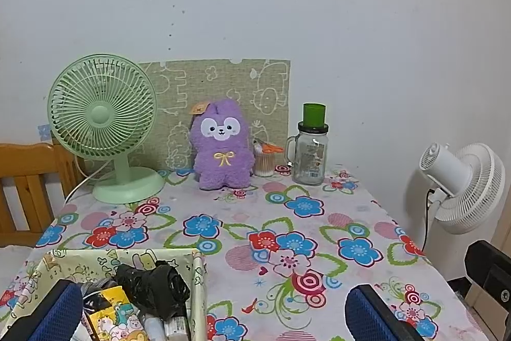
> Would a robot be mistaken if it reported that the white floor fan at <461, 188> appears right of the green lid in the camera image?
no
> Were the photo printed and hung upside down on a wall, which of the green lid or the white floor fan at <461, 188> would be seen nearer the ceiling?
the white floor fan
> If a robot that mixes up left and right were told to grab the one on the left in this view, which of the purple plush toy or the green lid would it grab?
the green lid
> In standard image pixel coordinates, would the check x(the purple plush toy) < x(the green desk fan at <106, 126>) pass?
no
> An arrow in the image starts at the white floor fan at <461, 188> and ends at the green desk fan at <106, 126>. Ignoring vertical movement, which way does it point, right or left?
left
